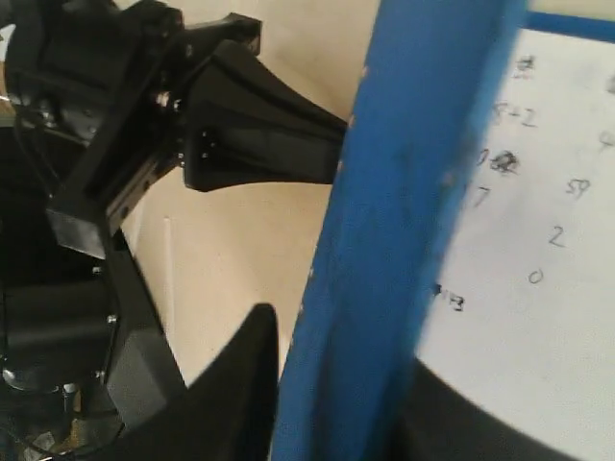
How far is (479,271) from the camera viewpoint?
169 millimetres

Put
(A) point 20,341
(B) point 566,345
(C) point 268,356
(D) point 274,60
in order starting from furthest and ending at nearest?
(A) point 20,341 > (D) point 274,60 > (B) point 566,345 > (C) point 268,356

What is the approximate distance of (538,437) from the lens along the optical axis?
0.15m

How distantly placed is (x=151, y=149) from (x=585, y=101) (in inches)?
5.98

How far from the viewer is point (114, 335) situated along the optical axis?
0.44 metres

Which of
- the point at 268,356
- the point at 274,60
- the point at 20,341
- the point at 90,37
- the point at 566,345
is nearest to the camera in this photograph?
the point at 268,356

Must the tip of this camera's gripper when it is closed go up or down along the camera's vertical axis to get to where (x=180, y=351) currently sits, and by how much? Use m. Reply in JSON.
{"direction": "down", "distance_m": 0.085}

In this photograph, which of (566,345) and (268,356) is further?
(566,345)

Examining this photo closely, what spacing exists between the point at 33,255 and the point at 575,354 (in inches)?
19.15

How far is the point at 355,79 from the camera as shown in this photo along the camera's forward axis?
22.3cm

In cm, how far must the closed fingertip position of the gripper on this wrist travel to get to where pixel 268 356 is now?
2.0

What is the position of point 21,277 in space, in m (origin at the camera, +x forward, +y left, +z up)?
(0.454, 0.270, -0.063)

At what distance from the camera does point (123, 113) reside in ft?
0.57

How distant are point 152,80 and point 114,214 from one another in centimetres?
5.4

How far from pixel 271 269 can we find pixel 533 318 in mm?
159

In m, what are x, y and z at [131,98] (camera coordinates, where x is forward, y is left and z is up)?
(0.177, 0.065, 0.042)

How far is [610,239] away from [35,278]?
478mm

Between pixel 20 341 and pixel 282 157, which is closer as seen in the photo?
pixel 282 157

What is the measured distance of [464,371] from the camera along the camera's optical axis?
174 millimetres

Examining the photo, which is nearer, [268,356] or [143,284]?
[268,356]

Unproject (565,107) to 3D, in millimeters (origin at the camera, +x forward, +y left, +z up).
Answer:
(146, -79, 32)

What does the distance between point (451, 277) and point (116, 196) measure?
12.7 centimetres

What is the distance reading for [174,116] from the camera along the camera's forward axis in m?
0.19

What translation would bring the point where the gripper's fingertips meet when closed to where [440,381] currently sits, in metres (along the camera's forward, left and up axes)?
(-0.039, -0.021, 0.005)

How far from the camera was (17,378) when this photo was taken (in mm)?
417

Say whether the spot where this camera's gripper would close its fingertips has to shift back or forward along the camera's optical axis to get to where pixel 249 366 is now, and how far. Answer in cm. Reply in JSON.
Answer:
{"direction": "back", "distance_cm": 3.4}

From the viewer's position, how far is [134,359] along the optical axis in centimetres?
42.7
